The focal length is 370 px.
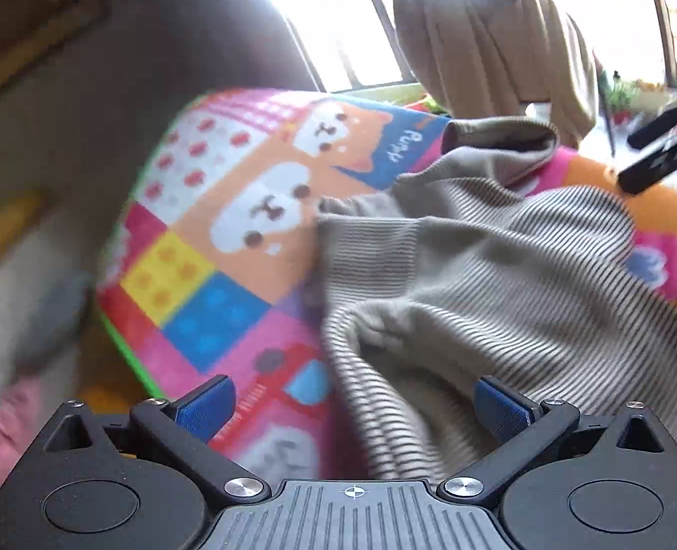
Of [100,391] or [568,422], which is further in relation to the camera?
[100,391]

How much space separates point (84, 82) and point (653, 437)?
4.795 feet

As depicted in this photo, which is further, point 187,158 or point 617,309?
point 187,158

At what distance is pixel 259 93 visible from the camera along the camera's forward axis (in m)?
0.614

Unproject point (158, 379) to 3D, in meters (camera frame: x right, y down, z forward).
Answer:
(-0.184, 0.104, 0.340)

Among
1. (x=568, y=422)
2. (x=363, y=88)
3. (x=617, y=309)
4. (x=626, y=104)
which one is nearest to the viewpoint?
(x=568, y=422)

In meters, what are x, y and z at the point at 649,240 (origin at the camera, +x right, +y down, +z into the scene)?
(0.252, -0.031, 0.226)

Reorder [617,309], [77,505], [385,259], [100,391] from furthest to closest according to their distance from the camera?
[100,391]
[385,259]
[617,309]
[77,505]

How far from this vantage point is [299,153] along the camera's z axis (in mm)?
490

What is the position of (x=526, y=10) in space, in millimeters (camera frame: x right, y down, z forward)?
(492, -718, 722)

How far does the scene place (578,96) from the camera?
0.825 m

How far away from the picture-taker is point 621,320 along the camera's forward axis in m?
0.151

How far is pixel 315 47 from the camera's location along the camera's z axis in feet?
9.535

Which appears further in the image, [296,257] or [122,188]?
[122,188]

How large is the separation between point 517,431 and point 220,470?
8.3cm

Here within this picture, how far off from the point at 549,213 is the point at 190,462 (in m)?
0.272

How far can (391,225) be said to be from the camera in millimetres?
323

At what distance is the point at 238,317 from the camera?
1.212ft

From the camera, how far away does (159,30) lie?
910 mm

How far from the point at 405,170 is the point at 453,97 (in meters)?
0.709

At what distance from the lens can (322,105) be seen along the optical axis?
0.533 m

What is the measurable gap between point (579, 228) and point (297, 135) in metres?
0.394

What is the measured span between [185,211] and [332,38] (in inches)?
112.76
